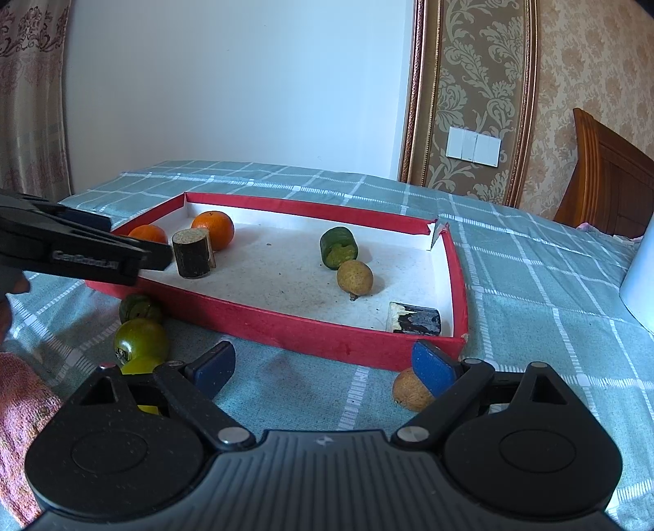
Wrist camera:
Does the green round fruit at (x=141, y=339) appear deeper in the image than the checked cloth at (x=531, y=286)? no
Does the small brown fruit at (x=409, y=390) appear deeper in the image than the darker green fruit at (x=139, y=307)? no
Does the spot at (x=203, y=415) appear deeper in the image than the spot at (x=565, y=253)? no
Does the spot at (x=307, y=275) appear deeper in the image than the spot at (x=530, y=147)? no
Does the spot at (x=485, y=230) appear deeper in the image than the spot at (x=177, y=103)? no
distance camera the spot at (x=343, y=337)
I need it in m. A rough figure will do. 0.17 m
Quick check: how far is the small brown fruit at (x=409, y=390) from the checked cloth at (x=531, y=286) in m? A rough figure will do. 0.24 m
